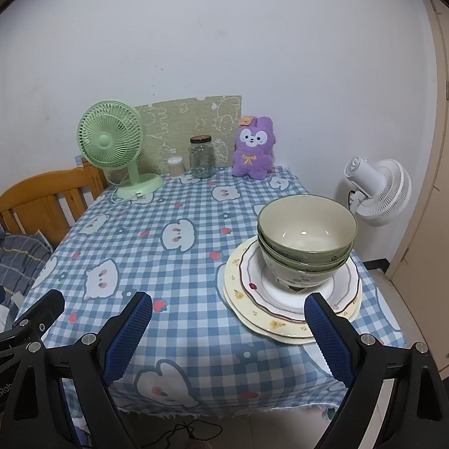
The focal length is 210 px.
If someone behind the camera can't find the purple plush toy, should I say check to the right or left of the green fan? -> right
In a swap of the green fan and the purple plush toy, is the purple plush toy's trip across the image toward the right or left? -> left
